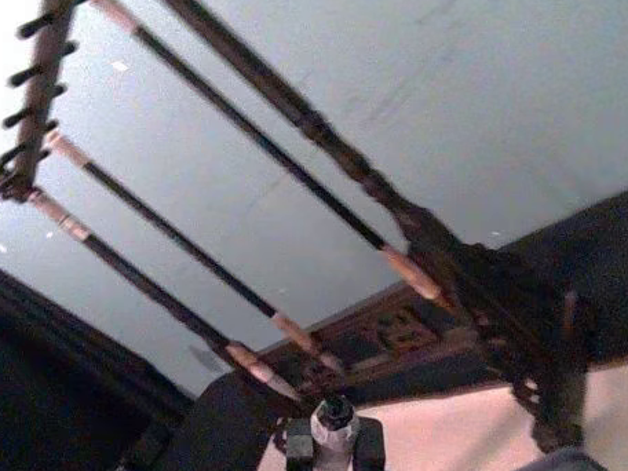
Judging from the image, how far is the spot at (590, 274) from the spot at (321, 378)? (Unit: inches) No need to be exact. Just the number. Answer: 8
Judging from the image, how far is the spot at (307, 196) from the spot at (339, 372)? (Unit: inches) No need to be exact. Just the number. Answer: 8
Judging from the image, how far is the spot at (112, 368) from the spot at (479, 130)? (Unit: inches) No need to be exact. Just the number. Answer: 36
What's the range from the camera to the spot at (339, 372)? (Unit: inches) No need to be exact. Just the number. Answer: 15
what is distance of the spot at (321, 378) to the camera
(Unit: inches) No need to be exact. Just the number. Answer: 17
